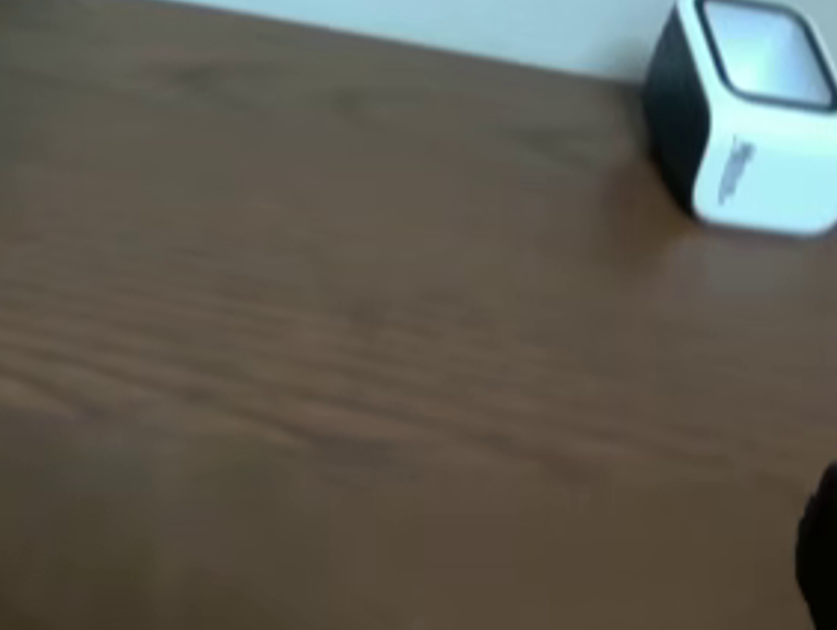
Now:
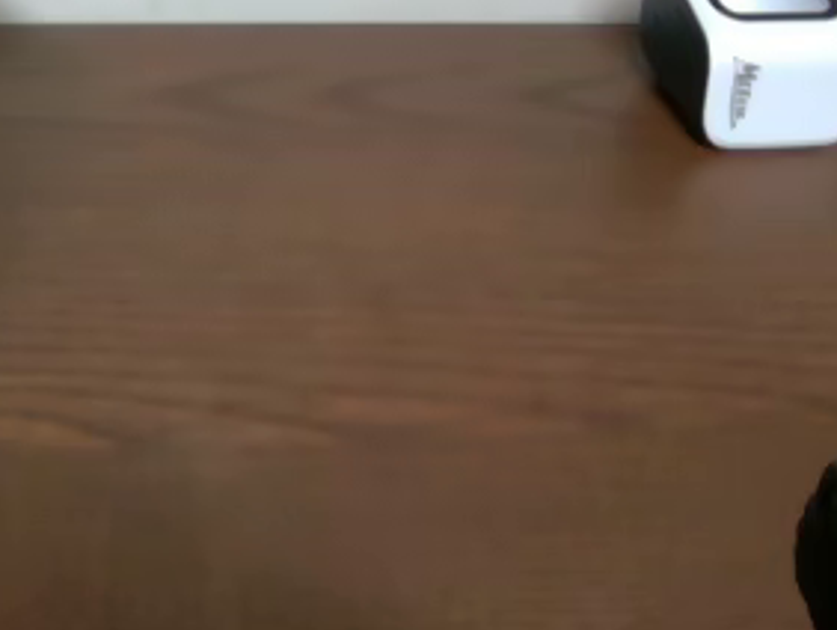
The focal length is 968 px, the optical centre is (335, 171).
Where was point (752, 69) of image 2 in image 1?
[748, 149]
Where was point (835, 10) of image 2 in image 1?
[836, 106]
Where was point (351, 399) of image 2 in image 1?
[318, 406]
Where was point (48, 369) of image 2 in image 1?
[19, 326]
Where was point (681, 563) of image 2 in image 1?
[621, 619]
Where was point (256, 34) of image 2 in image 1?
[266, 28]
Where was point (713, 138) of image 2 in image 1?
[700, 210]
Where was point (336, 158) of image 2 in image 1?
[331, 165]
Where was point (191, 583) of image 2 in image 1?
[138, 565]
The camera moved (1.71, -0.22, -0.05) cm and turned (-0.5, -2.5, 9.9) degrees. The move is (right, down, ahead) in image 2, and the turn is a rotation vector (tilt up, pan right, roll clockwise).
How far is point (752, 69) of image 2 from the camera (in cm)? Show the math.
In image 1: (748, 149)
Lens distortion: small
With the camera's turn undone = (748, 149) rotated by (0.5, 2.5, -9.9) degrees = (788, 64)
Disparity in x = 788 - 752 = 36 px
Pixels from centre = 788 - 335 = 453 px
Depth = (focal length × move right - pixels from centre × move ahead) / disparity = (968 × 1.71 - 453 × (-0.05)) / 36 = (1655.28 - (-22.65)) / 36 = 1677.93 / 36 = 46.6 cm
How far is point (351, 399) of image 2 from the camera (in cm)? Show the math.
In image 1: (318, 406)
Lens distortion: small
With the camera's turn undone = (318, 406) rotated by (0.5, 2.5, -9.9) degrees = (400, 393)
Disparity in x = 400 - 351 = 49 px
Pixels from centre = 400 - 335 = 65 px
Depth = (focal length × move right - pixels from centre × move ahead) / disparity = (968 × 1.71 - 65 × (-0.05)) / 49 = (1655.28 - (-3.25)) / 49 = 1658.53 / 49 = 33.8 cm
